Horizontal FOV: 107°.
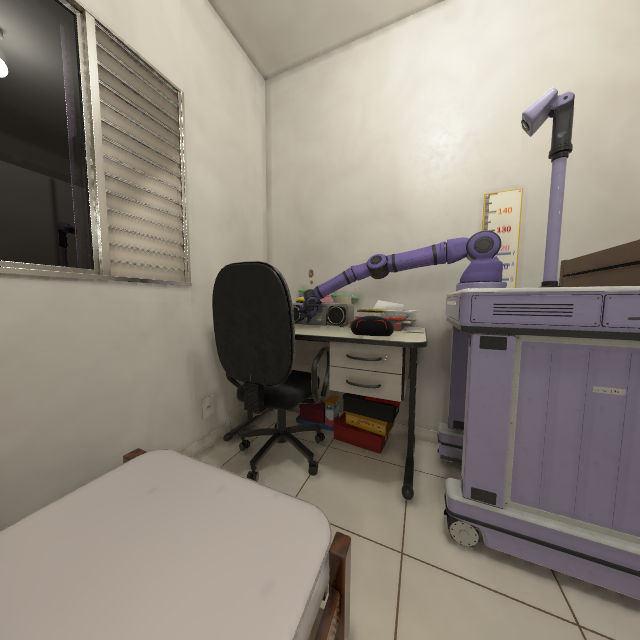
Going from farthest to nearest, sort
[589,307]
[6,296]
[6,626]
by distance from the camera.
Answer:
[6,296] > [589,307] > [6,626]

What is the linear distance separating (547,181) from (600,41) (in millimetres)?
617

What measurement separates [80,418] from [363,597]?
1163 millimetres

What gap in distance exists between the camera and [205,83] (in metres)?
1.333

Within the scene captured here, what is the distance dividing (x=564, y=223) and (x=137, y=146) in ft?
6.812

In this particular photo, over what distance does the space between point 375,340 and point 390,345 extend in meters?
0.065

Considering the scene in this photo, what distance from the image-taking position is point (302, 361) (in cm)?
176.7

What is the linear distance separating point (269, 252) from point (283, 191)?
47.3cm

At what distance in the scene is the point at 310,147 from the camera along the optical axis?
5.577 ft

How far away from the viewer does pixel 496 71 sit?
1252mm

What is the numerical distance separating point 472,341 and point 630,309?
38.0cm

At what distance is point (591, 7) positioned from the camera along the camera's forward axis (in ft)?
3.600

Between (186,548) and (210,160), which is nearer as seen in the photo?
(186,548)

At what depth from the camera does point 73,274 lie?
0.851 m

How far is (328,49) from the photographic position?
5.189ft

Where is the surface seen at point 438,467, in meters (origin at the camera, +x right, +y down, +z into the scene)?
(0.649, 0.807, 1.281)

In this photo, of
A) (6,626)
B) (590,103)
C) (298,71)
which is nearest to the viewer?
(6,626)

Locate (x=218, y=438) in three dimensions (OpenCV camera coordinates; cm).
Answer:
(-65.4, 76.3, 150.7)

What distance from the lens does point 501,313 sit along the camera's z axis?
756 millimetres

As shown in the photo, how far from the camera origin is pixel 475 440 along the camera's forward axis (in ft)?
2.672

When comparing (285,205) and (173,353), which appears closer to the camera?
(173,353)

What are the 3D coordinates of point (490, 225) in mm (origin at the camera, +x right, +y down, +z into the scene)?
(949, -526, 1303)

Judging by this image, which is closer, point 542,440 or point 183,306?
point 542,440
